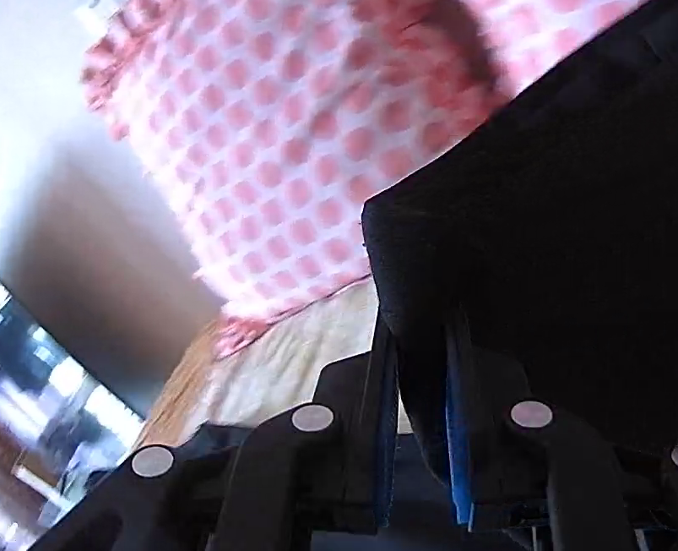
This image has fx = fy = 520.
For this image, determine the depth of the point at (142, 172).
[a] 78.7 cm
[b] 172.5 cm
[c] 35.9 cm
a
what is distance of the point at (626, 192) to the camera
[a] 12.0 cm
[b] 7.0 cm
a
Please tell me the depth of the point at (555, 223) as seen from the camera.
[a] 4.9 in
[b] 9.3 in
a
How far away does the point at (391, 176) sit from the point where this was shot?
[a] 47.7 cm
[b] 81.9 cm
a
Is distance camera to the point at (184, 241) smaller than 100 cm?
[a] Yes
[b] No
a
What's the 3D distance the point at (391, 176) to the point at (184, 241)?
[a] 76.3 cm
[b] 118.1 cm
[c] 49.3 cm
c
